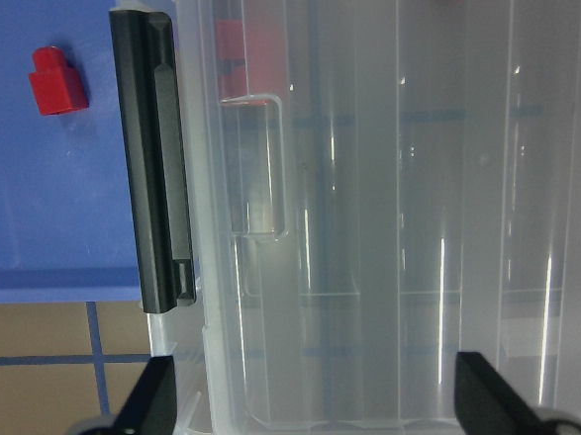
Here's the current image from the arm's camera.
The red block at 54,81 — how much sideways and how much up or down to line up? 21.1cm to the left, 13.3cm up
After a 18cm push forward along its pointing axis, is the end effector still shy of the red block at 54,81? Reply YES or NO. YES
